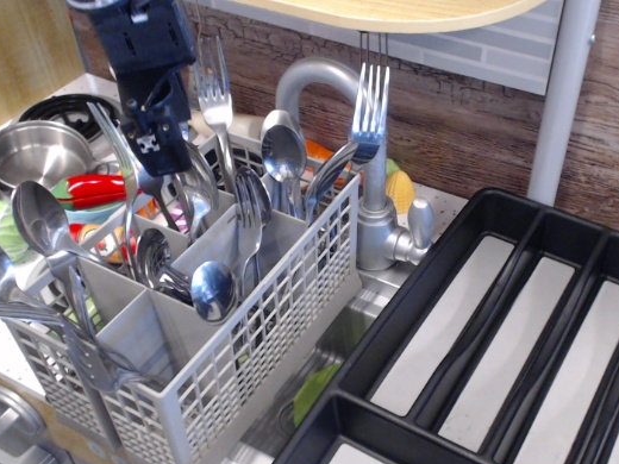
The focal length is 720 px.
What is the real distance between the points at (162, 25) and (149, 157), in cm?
8.1
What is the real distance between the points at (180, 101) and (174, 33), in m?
0.084
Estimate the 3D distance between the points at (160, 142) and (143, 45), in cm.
5.4
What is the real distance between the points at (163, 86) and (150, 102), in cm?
5.2
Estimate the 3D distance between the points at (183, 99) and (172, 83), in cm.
1.4
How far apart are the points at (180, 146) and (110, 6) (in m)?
0.086
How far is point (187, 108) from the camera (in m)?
0.487
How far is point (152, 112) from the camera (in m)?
0.411
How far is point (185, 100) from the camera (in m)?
0.482
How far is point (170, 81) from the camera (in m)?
0.469
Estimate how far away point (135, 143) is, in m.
0.421
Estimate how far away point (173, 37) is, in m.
0.403
